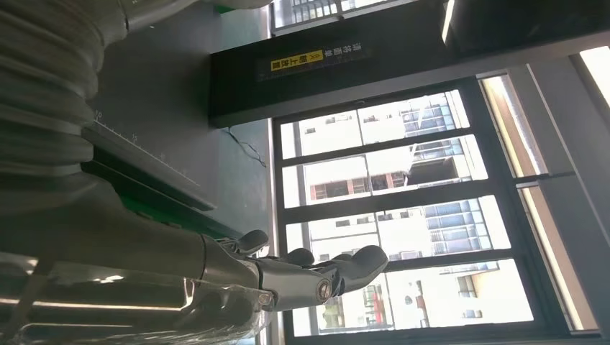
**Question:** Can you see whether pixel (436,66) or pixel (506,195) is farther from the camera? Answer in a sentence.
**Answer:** Pixel (506,195), it's more distant.

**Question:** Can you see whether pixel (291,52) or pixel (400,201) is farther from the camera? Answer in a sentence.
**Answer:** Pixel (400,201), it's more distant.

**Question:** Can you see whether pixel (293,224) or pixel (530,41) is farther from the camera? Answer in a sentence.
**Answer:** Pixel (293,224), it's more distant.

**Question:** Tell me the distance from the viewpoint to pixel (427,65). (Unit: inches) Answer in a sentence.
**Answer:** The camera is 17.6 inches from pixel (427,65).

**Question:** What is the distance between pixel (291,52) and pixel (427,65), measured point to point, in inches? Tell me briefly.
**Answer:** roughly 8.6 inches

